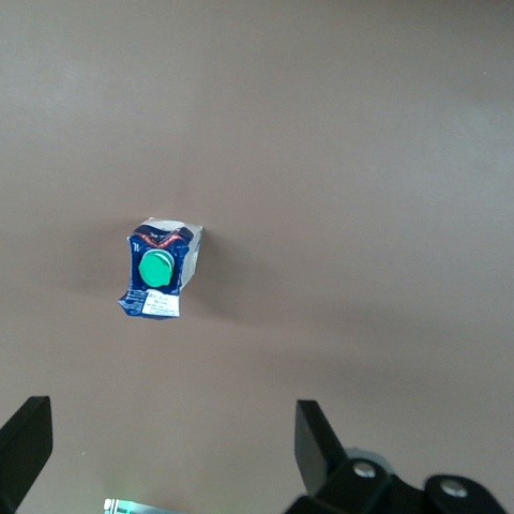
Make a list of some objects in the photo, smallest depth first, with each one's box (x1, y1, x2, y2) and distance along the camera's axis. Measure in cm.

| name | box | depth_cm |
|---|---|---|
| teal plastic object | [138, 250, 175, 288] | 38.5 |
| blue milk carton | [119, 218, 202, 319] | 38.7 |

